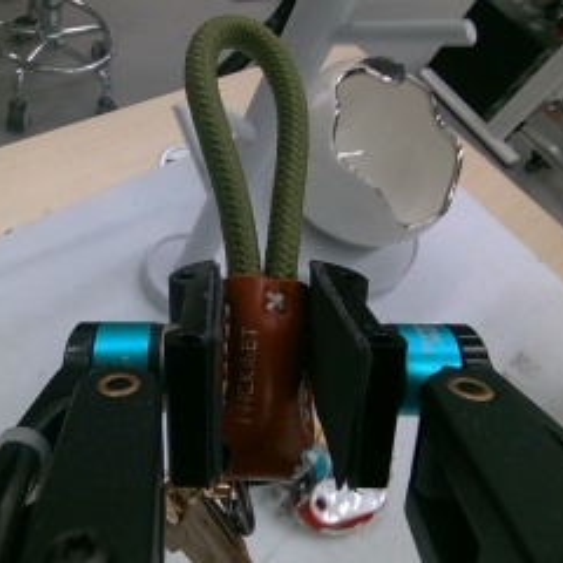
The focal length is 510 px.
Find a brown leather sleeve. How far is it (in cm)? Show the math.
Pixel: (266, 392)
Endpoints: (267, 280), (267, 479)
Apparent span = 479 - 280 = 199 px
Real span: about 3.6 cm
Depth = focal length * real span / apparent span = 510 * 3.6 / 199 = 9.2 cm
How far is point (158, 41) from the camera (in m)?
1.578
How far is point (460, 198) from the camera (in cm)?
49.5
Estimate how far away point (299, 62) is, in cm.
19.5
